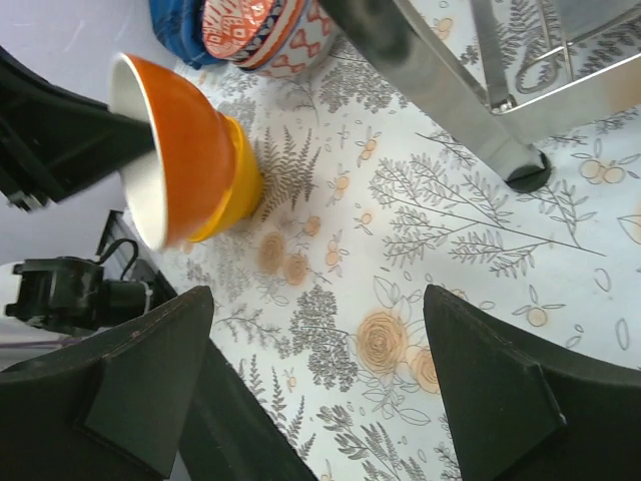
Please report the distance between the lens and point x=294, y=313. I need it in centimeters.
about 32.3 centimeters
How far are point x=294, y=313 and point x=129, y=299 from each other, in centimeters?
about 27.7 centimeters
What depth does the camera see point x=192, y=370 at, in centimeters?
about 12.5 centimeters
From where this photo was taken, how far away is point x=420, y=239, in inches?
about 9.9 inches
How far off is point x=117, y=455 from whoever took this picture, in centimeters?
about 8.1 centimeters
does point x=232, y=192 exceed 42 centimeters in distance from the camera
no
